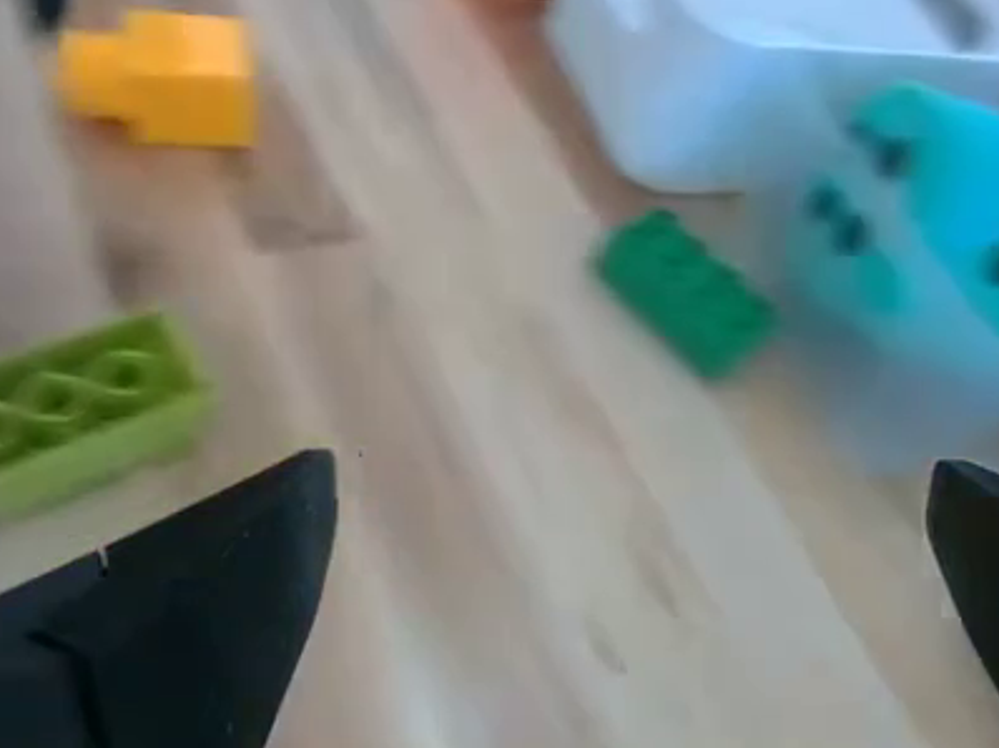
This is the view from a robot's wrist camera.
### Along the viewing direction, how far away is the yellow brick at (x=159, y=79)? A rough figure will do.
about 26 cm

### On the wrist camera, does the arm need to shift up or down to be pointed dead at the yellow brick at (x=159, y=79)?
up

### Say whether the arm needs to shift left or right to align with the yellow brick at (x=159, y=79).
left

